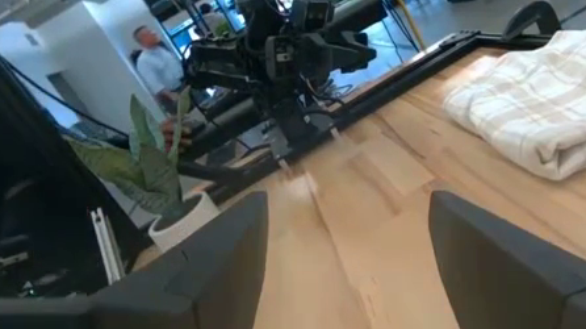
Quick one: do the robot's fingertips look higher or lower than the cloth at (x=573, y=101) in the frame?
lower
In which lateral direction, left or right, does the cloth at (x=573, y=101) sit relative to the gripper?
right
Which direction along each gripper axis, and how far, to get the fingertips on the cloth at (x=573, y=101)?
24.8 centimetres to the right; 6.6 centimetres down; 31.2 centimetres forward
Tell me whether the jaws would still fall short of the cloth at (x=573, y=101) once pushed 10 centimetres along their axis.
yes
